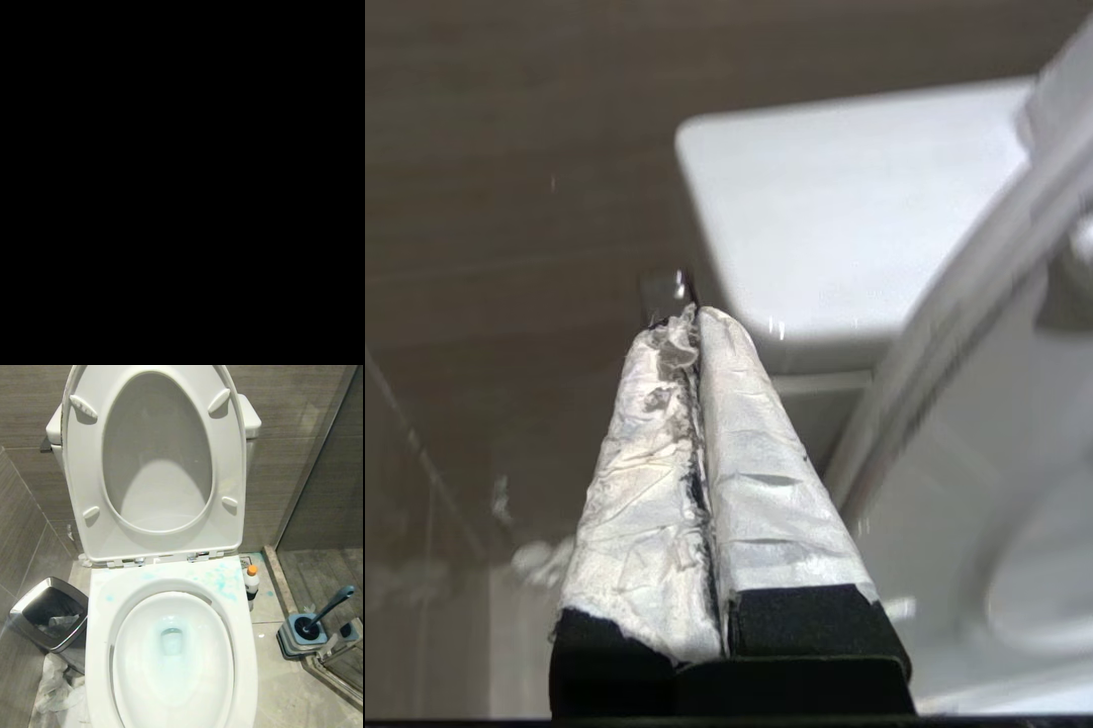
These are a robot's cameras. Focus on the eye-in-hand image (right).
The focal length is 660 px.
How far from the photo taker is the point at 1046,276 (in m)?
0.237

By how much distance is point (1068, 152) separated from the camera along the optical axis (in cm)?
21.8

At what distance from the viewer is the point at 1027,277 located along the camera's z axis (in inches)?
9.35

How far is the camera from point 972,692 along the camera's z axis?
481 millimetres
